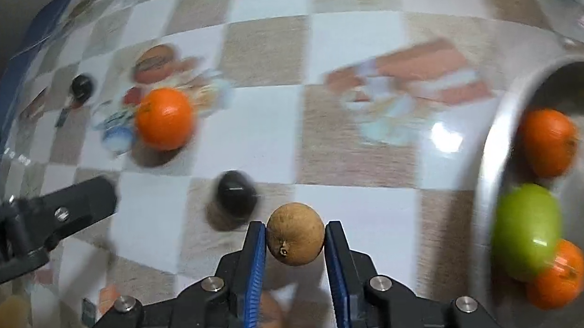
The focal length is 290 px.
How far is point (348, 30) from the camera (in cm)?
17.7
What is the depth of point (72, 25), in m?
0.30
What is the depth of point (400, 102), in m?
0.15
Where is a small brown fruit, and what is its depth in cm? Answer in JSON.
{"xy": [294, 233], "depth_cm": 11.1}
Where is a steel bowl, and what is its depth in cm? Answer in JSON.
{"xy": [488, 162], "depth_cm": 10.4}
